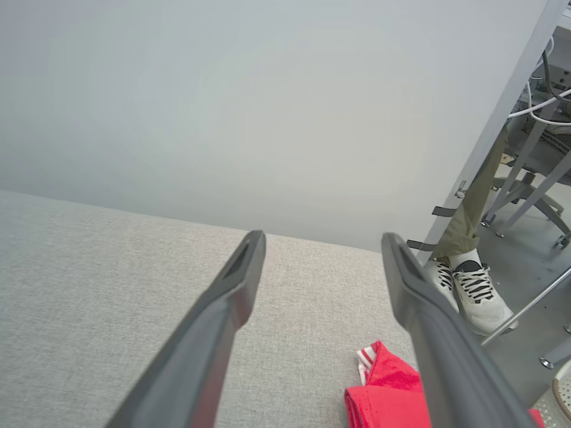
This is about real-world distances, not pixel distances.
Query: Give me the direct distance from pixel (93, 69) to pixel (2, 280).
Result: Looks like 0.395 m.
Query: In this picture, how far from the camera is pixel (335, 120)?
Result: Roughly 0.501 m.
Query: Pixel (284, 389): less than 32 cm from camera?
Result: yep
